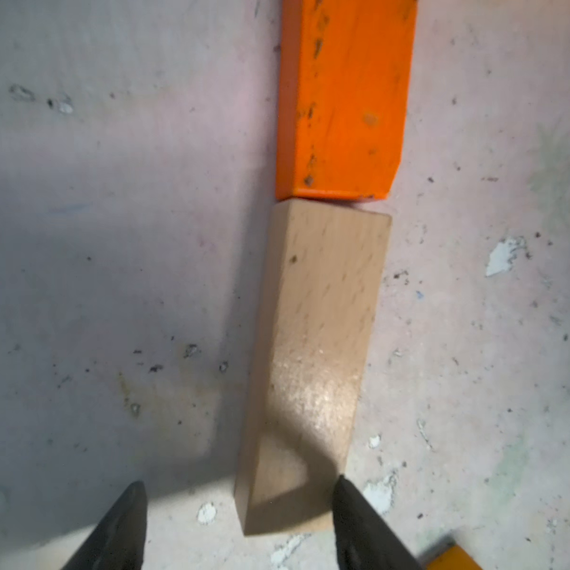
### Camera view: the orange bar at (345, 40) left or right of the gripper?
right

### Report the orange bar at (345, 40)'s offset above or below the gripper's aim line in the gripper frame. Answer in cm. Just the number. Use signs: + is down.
-10.5

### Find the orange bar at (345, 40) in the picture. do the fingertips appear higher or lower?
lower

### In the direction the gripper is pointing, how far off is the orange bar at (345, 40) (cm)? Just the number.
2.4

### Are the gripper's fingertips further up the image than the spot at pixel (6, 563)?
yes

